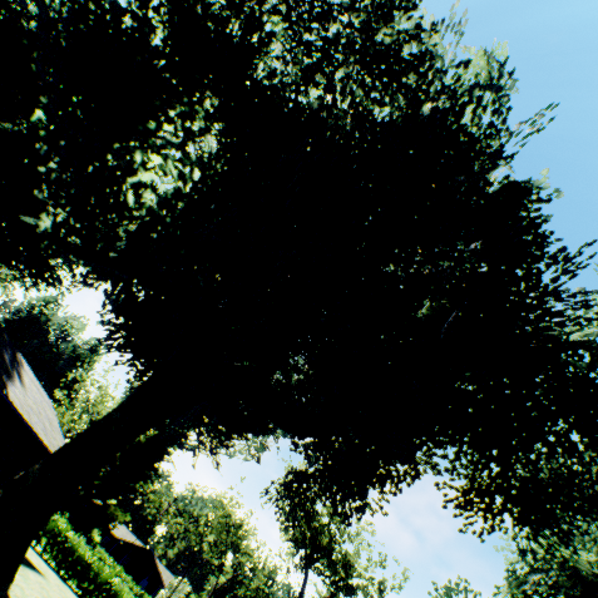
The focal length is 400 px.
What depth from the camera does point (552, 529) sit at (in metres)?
14.6

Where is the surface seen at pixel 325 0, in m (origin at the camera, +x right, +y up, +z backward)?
(0.81, 8.41, -12.43)

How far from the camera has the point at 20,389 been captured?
61.6ft

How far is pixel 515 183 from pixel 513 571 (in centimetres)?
2221

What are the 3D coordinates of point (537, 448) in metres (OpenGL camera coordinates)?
(12.28, -7.76, -19.42)

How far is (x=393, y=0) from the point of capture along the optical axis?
17.0 meters

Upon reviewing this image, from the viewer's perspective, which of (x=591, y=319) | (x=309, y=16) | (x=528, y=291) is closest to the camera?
(x=309, y=16)

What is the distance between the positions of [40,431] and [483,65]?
27431 millimetres

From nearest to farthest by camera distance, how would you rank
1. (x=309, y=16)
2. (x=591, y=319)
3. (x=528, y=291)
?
(x=309, y=16), (x=591, y=319), (x=528, y=291)

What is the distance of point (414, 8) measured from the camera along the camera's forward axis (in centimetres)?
1591

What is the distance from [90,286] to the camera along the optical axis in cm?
2059

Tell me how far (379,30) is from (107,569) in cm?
3228

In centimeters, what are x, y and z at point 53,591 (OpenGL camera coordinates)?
(-1110, -1332, -1734)

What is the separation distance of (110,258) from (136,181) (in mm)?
2944

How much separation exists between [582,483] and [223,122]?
22318 millimetres

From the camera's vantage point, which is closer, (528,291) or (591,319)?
(591,319)

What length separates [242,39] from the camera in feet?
49.1

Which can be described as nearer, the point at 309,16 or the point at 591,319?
the point at 309,16

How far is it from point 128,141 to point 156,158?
173 cm

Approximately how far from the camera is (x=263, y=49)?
1545 centimetres

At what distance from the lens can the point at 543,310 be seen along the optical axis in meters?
15.9

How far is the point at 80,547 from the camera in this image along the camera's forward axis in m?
24.3
